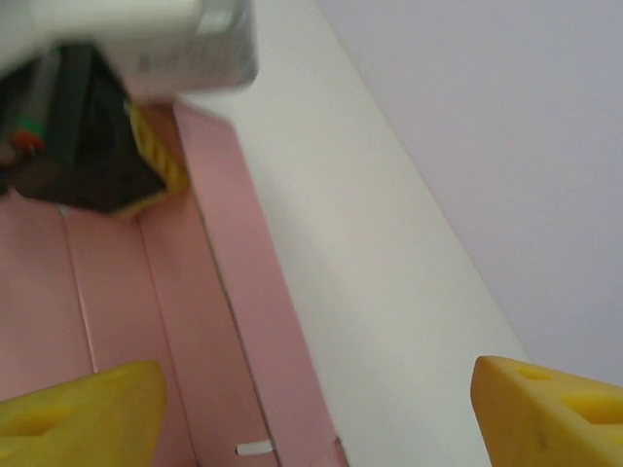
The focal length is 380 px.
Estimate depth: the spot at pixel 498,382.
The camera is 0.082 metres from the spot at pixel 498,382.
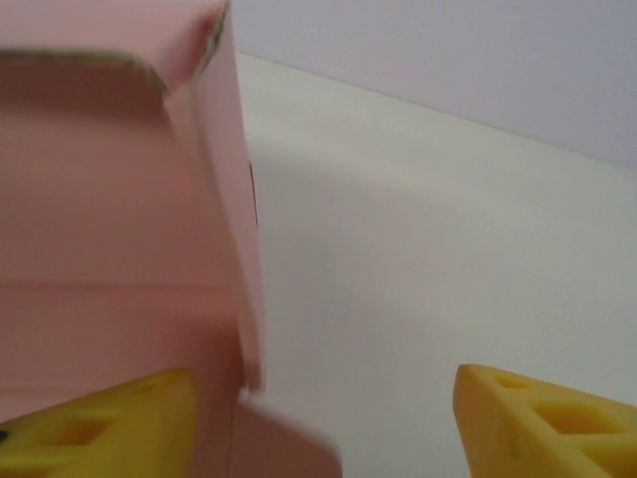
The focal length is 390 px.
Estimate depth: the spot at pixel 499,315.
The camera is 0.281 metres from the spot at pixel 499,315.
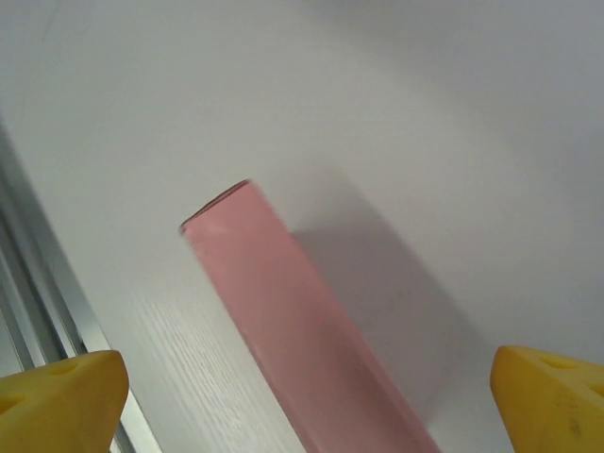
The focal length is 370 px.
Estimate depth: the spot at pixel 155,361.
The camera is 0.261 metres from the spot at pixel 155,361.
